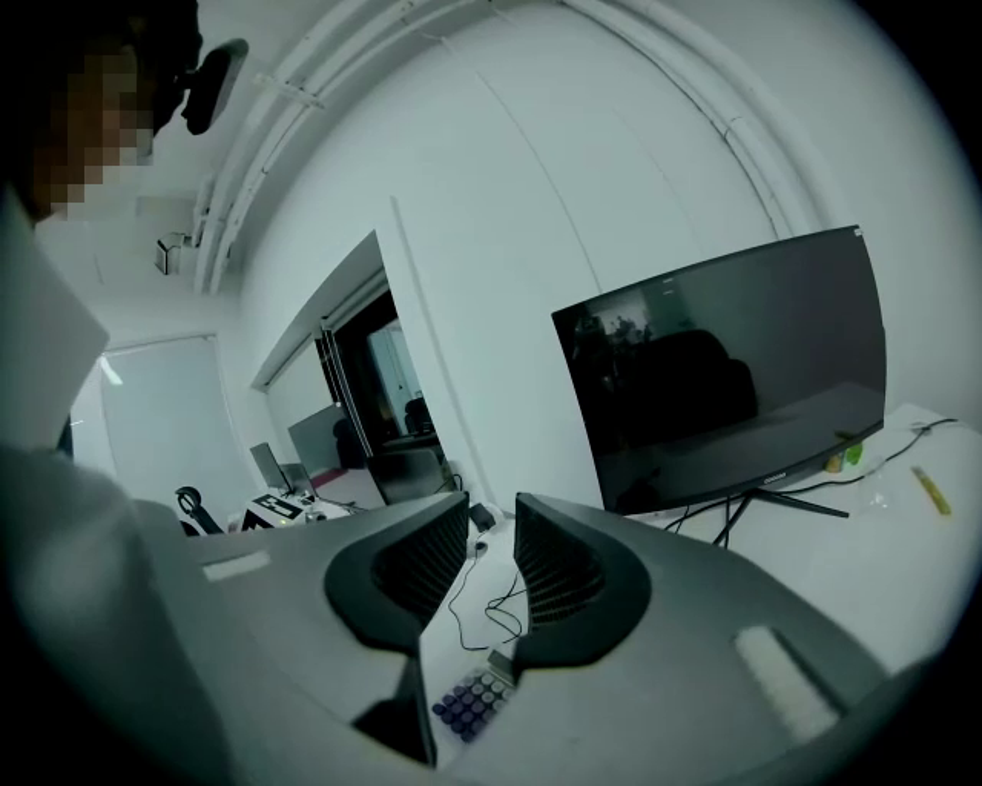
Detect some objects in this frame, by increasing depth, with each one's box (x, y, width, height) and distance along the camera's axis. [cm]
1. black office chair: [333, 418, 32, 52]; 58.8 cm
2. black office chair: [367, 448, 87, 57]; 72.2 cm
3. black office chair: [405, 398, 29, 38]; 105.3 cm

